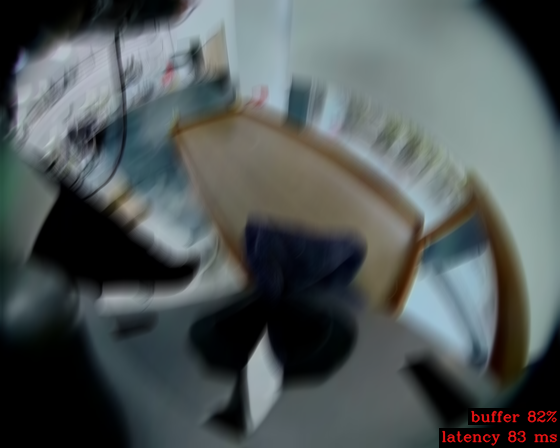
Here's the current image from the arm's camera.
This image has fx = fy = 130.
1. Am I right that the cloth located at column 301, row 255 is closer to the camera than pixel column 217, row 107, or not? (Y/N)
Y
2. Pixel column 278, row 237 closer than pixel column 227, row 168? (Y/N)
Y
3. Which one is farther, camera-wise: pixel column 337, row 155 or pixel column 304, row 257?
Pixel column 337, row 155
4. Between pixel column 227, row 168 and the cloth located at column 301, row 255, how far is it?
Around 7.9 inches
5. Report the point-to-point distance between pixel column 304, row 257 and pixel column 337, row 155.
Around 10.3 inches
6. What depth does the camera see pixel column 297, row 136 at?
Around 11.8 inches
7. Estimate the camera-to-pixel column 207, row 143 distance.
Around 10.5 inches
